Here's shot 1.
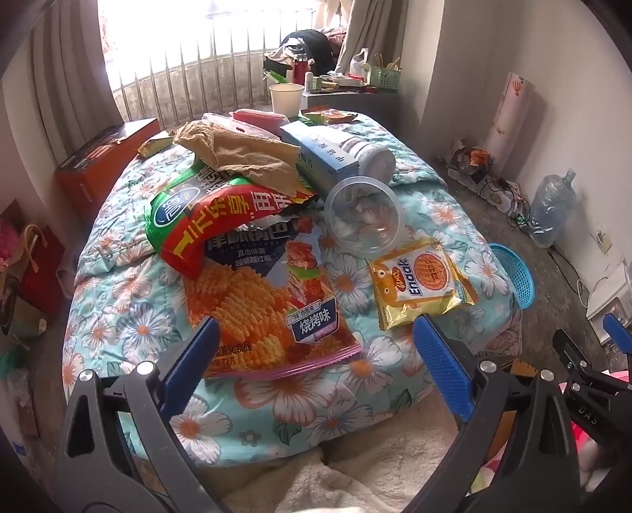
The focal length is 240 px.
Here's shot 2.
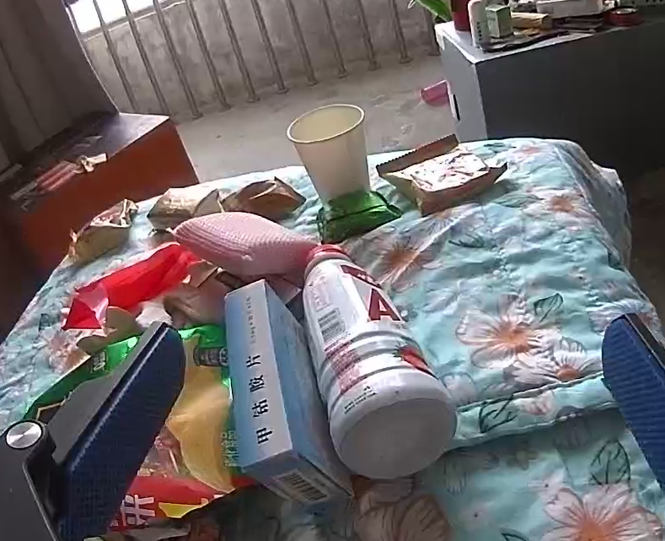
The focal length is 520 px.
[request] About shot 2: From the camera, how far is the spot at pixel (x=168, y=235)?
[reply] 55.4 centimeters
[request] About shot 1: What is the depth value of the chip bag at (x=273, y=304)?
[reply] 20.2 centimeters
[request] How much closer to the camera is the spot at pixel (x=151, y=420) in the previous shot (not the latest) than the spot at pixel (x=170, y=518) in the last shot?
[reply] 20.5 centimeters
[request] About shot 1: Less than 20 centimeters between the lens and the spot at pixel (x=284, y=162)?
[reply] No
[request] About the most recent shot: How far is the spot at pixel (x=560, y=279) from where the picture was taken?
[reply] 34.2 centimeters
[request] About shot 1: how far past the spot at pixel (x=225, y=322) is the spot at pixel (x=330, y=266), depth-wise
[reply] 5.3 centimeters
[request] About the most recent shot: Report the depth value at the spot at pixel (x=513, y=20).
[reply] 101.7 centimeters
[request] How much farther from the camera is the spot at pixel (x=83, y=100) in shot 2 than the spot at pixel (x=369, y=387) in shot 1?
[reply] 115.6 centimeters
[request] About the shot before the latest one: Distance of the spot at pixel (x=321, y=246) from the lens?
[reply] 25.7 centimeters
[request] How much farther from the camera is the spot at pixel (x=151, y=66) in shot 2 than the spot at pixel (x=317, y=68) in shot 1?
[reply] 109.6 centimeters
